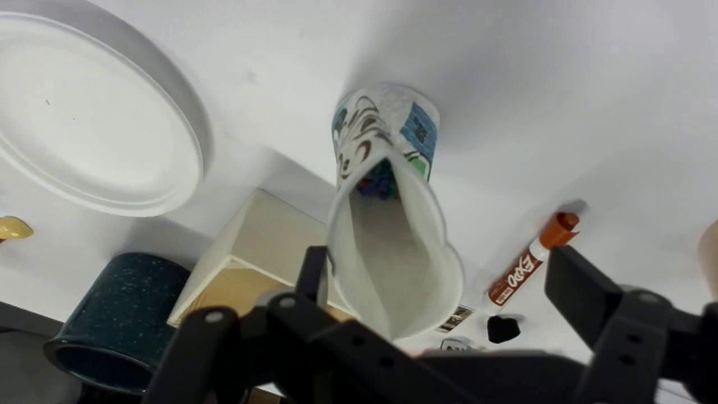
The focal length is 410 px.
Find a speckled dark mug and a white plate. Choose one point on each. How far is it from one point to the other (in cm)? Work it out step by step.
Speckled dark mug: pixel (108, 345), depth ≈ 31.7 cm
White plate: pixel (98, 138), depth ≈ 29.1 cm
Offset in the image plane ≈ 15.6 cm
Depth offset = 31.7 - 29.1 = 2.6 cm
Straight-line distance = √(offset in the image plane² + depth offset²) = √(15.6² + 2.6²) = 15.8 cm
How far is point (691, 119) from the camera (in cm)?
22.4
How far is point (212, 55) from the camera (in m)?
0.23
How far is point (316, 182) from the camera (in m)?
0.29
